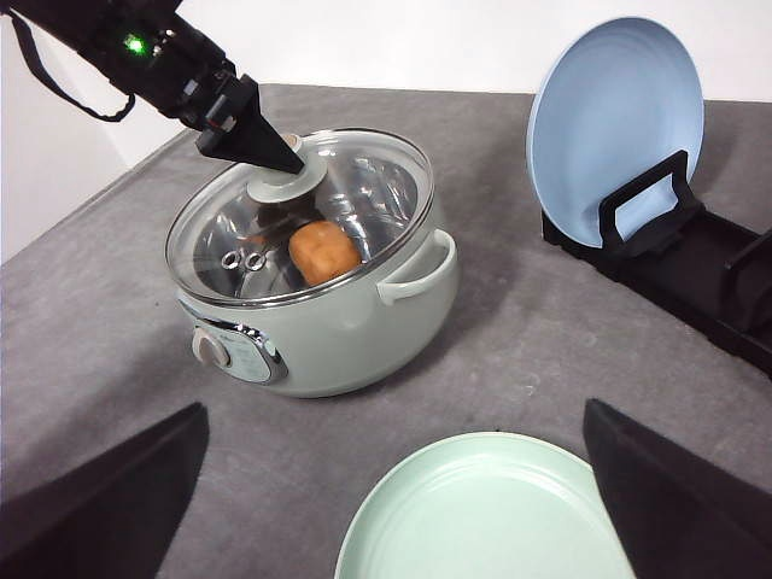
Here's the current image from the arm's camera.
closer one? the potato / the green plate green plate
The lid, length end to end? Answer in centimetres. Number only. 23.4
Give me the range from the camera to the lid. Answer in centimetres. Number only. 55.6
